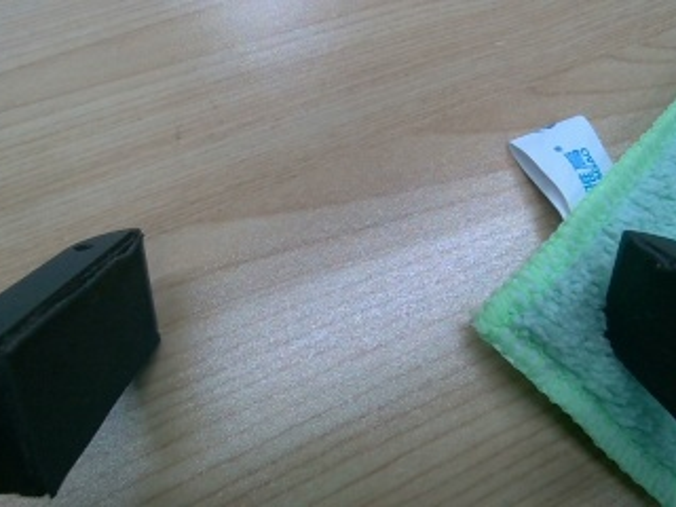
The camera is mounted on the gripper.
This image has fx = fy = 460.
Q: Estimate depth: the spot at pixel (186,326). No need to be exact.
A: 10 cm
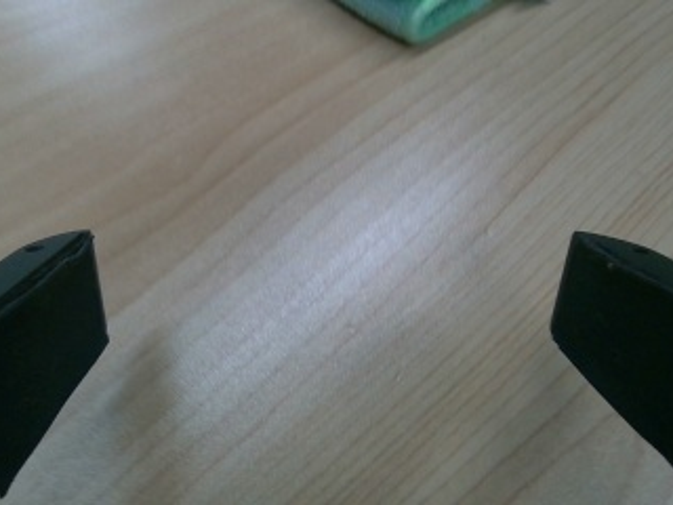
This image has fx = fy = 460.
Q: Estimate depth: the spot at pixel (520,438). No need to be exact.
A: 11 cm
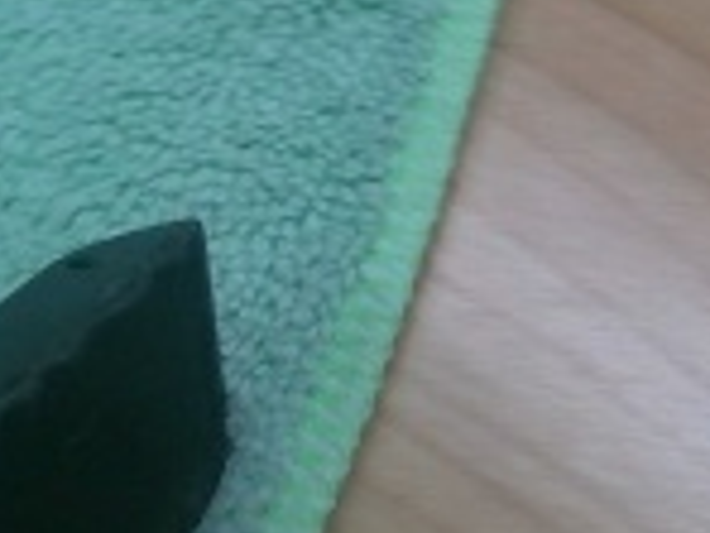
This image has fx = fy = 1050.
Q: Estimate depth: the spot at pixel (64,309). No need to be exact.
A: 8 cm
